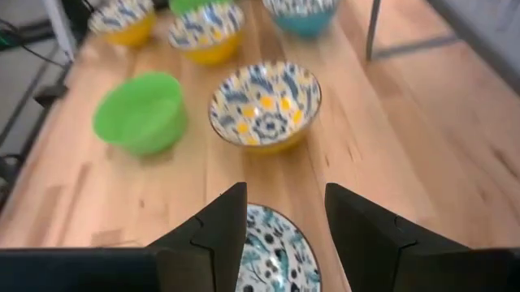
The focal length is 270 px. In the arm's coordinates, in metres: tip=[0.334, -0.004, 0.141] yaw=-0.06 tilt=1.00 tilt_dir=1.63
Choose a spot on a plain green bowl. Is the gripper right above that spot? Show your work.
Plain green bowl: at (140, 117)
Going straight down, the gripper lands at: (303, 259)
Offset right in the picture ≈ -0.217 m
Offset up in the picture ≈ 0.210 m
Picture right, in the arm's axes = (cos(yaw), sin(yaw)) = (cos(-0.06), sin(-0.06)) = (0.998, -0.060)
Picture up, in the arm's axes = (-sin(yaw), cos(yaw)) = (0.060, 0.998)
Move = offset right × picture right + offset up × picture up = -0.217 × (0.998, -0.060) + 0.210 × (0.060, 0.998) = (-0.204, 0.223) m
Target = tip + move = (0.334, -0.004) + (-0.204, 0.223) = (0.130, 0.219) m
Length of the move = √((-0.204)² + 0.223²) = 0.302 m
Lined up (within 0.02 m)? 0.302 ≥ 0.02, so no
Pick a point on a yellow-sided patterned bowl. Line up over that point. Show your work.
Yellow-sided patterned bowl: at (206, 28)
Going straight down, the gripper lands at: (303, 259)
Offset right in the picture ≈ -0.127 m
Offset up in the picture ≈ 0.370 m
Picture right, in the arm's axes = (cos(yaw), sin(yaw)) = (cos(-0.06), sin(-0.06)) = (0.998, -0.060)
Picture up, in the arm's axes = (-sin(yaw), cos(yaw)) = (0.060, 0.998)
Move = offset right × picture right + offset up × picture up = -0.127 × (0.998, -0.060) + 0.370 × (0.060, 0.998) = (-0.105, 0.377) m
Target = tip + move = (0.334, -0.004) + (-0.105, 0.377) = (0.229, 0.373) m
Length of the move = √((-0.105)² + 0.377²) = 0.391 m
Lined up already (within 0.02 m)? 0.391 ≥ 0.02, so no
